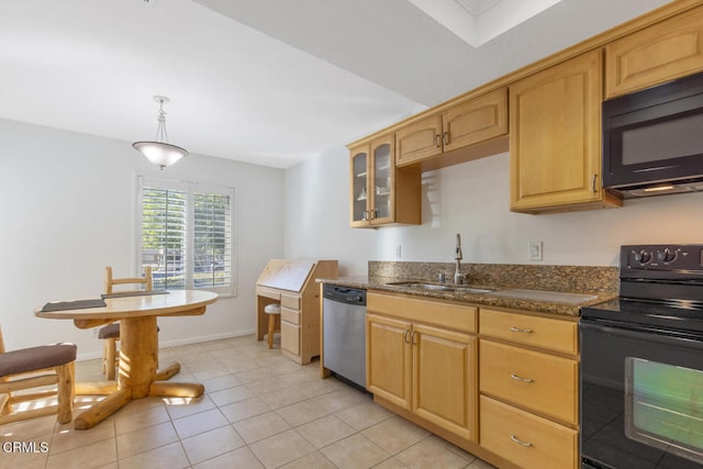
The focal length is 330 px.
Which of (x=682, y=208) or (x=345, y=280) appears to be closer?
(x=682, y=208)

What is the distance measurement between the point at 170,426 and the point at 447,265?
7.51ft

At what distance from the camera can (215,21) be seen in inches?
71.0

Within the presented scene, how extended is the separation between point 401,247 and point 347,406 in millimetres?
1426

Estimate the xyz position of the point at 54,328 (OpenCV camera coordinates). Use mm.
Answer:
(-3046, 968, 3393)

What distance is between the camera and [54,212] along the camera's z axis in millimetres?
3428

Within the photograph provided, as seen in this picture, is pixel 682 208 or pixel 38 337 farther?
pixel 38 337

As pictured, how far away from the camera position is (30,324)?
10.8 ft

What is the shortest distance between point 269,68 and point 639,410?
2678mm

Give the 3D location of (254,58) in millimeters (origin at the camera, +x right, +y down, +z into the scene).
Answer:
(-638, -1154, 2172)

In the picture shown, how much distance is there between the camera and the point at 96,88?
101 inches

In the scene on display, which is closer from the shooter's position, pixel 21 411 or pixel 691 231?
pixel 691 231

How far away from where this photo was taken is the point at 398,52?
1.80 m

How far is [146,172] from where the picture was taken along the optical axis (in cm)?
394

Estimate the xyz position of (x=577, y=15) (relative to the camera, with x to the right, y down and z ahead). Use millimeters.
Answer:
(1013, -981, 1485)

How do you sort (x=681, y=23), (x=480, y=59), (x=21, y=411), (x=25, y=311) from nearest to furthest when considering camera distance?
(x=681, y=23)
(x=480, y=59)
(x=21, y=411)
(x=25, y=311)

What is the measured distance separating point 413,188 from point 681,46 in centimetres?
178

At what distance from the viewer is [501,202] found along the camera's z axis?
236 centimetres

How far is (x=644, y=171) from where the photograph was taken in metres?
1.46

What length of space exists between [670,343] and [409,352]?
4.27 feet

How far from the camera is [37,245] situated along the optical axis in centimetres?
334

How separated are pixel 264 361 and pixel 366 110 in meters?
2.72

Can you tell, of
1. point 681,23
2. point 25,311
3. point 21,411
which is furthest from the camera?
point 25,311
